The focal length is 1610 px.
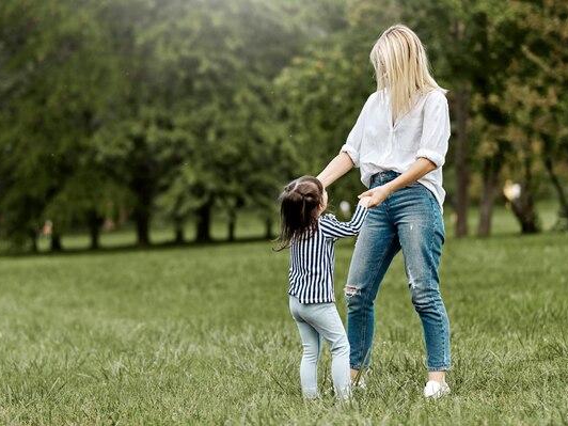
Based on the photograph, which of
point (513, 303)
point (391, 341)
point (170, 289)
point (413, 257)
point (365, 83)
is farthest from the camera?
point (365, 83)

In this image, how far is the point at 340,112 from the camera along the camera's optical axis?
42.6m

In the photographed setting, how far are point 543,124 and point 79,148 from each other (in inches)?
781

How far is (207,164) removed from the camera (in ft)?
167

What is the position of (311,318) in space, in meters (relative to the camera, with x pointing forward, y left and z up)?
(8.01, -0.14, -0.53)

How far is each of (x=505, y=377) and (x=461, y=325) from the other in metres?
4.52

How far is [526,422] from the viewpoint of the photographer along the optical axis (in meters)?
6.47

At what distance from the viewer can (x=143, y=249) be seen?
55042 mm

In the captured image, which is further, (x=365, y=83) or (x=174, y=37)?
(x=174, y=37)

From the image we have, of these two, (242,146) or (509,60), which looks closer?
(509,60)

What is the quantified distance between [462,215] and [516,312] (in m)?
27.8

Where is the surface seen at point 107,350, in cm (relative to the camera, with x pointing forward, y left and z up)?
(1274, 140, -109)

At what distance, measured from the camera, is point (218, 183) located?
166 feet

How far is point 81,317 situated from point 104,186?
33.5 meters

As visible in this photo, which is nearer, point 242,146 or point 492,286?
point 492,286

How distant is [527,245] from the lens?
29204mm

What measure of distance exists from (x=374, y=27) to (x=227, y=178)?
12.9 m

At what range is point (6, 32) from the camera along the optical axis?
188ft

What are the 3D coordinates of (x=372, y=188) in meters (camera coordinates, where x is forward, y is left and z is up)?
(8.43, -0.46, 0.13)

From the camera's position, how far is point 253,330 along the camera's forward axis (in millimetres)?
14333

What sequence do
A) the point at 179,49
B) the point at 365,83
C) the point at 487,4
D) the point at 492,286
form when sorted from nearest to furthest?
the point at 492,286 → the point at 487,4 → the point at 365,83 → the point at 179,49

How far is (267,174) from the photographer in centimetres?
5240

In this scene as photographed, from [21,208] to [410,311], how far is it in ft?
133
